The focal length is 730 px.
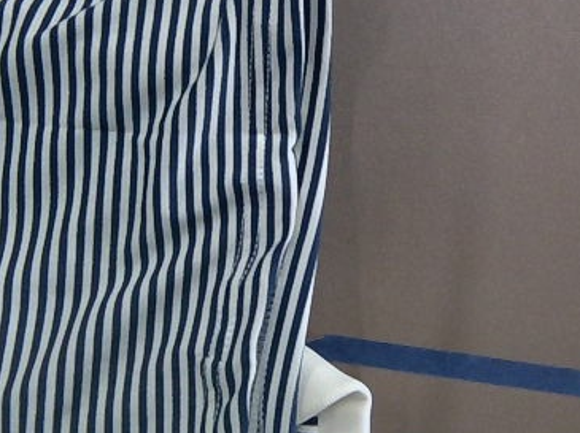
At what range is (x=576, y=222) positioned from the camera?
0.903 ft

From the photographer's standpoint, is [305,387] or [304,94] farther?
[304,94]

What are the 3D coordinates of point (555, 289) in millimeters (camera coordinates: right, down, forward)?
(99, 27, 273)

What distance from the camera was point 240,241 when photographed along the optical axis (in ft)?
0.889

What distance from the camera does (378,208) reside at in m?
0.276

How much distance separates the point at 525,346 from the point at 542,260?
0.107 feet

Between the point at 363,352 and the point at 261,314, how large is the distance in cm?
4.3

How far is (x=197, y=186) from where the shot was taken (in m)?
0.271

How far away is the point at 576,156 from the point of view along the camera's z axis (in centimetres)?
27.7

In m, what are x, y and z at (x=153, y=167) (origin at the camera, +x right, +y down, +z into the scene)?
(-0.051, -0.018, 0.274)

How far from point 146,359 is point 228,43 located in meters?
0.119

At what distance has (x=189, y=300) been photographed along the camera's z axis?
26.6 centimetres

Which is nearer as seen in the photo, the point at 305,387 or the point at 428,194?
the point at 305,387

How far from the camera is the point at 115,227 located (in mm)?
274

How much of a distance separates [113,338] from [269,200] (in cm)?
7.6

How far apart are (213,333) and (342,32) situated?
0.125 meters

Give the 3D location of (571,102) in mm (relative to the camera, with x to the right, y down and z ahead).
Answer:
(107, -44, 279)

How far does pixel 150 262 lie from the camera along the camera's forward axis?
0.273 metres

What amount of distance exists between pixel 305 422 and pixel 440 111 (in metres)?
0.126

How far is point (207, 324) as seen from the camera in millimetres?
263
